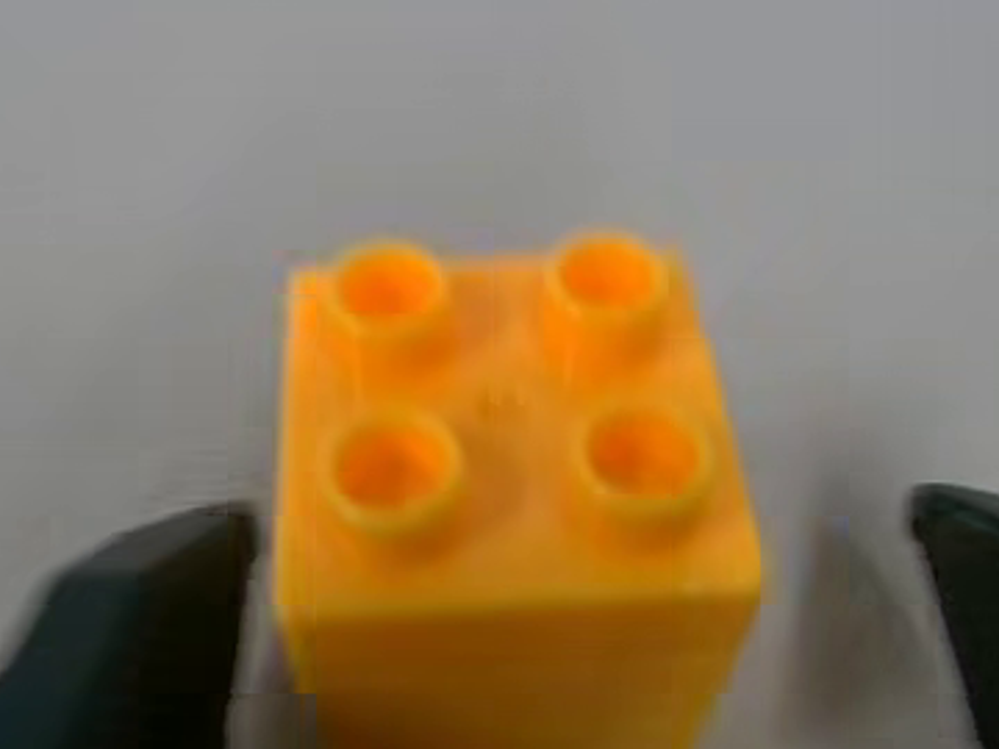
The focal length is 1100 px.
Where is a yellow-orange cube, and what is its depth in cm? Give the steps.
Pixel: (523, 567)
Opposite edges: (275, 536), (751, 512)
Span in pixels = √((751 - 275)² + (536 - 512)²) = 477 px
Physical span ≈ 3.4 cm
Distance from the camera = focal length × physical span / span in pixels = 1100 × 3.4 / 477 = 7.8 cm
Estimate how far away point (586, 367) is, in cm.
8.4
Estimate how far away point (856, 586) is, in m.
0.116
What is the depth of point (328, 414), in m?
0.083
